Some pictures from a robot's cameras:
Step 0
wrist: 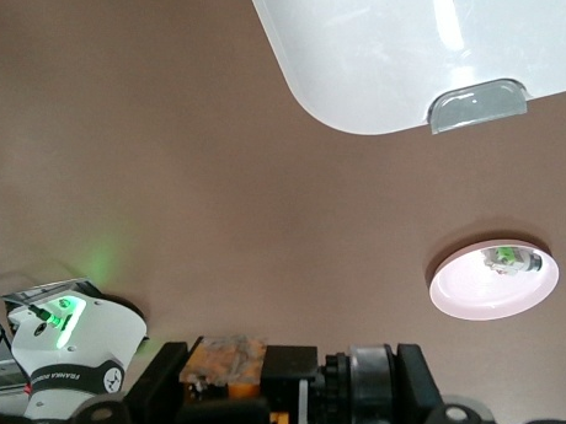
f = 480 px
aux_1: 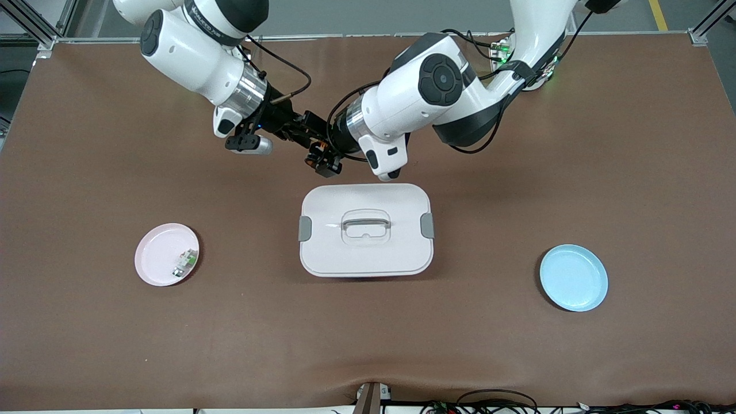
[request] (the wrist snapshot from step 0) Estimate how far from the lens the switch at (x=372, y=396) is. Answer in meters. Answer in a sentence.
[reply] I'd estimate 0.133 m.
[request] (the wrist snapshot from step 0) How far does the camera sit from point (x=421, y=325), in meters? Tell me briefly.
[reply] 0.798 m.
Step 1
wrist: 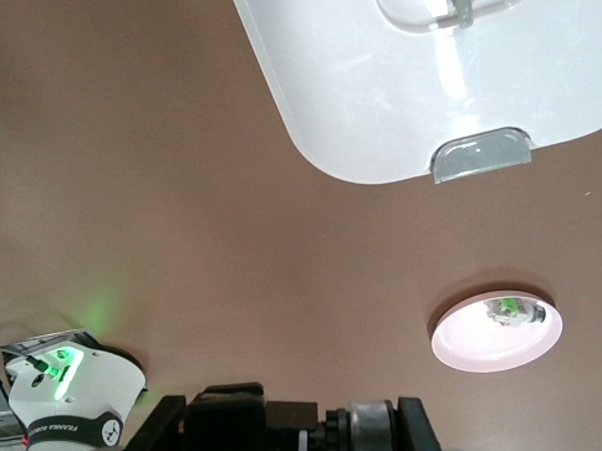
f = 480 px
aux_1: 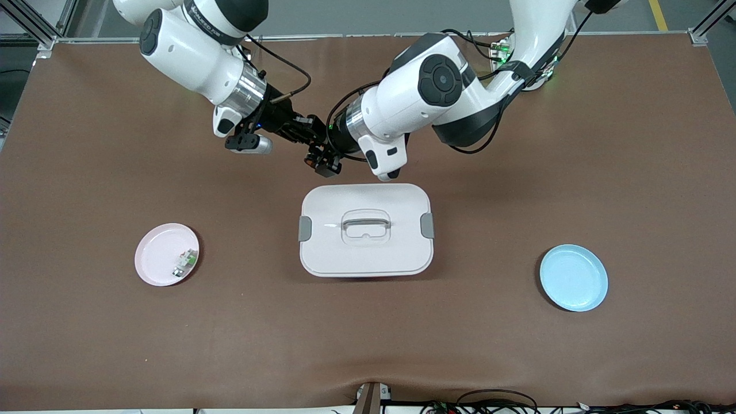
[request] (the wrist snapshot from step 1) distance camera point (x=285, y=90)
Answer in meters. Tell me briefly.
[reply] Approximately 0.297 m.
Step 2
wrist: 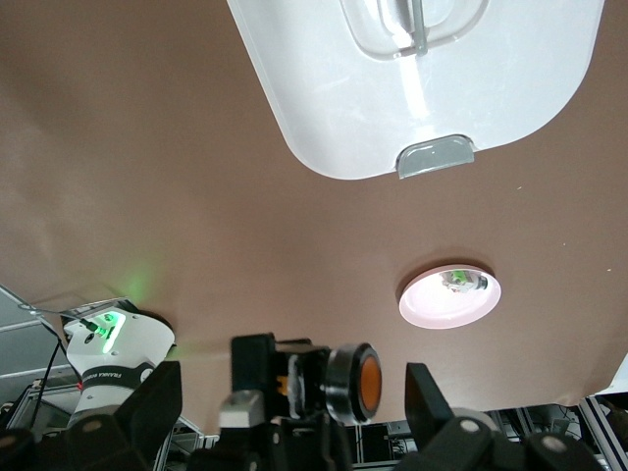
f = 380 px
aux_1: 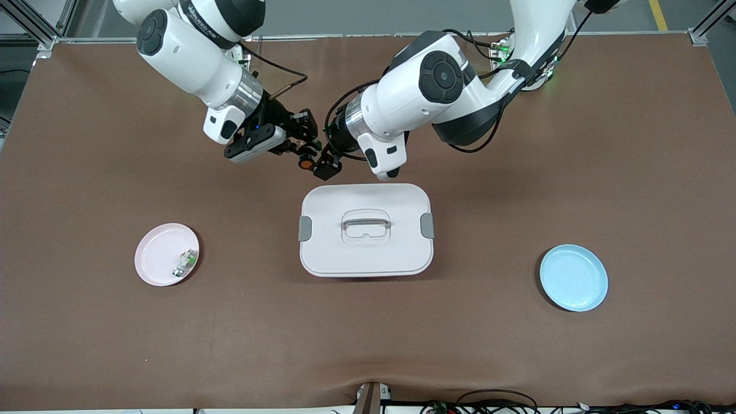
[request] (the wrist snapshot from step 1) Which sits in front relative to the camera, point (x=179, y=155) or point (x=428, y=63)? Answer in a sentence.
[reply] It's point (x=428, y=63).
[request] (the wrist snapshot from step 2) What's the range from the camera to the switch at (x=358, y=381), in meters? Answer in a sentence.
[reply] That's 0.293 m.
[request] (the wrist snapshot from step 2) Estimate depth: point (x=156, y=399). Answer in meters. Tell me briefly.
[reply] 0.128 m.
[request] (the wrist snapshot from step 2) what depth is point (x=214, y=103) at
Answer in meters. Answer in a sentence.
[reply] It's about 0.448 m away.
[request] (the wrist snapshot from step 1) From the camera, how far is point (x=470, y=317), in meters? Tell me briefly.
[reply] 0.658 m.
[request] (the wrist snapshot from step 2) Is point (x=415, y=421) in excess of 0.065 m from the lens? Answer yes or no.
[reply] yes
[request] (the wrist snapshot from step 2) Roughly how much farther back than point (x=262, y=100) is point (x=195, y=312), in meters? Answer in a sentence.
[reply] Point (x=195, y=312) sits 0.307 m further back.
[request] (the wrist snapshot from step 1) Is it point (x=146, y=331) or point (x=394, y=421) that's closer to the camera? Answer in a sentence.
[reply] Point (x=394, y=421) is nearer.
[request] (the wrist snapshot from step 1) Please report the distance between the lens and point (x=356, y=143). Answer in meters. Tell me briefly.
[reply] About 0.319 m.
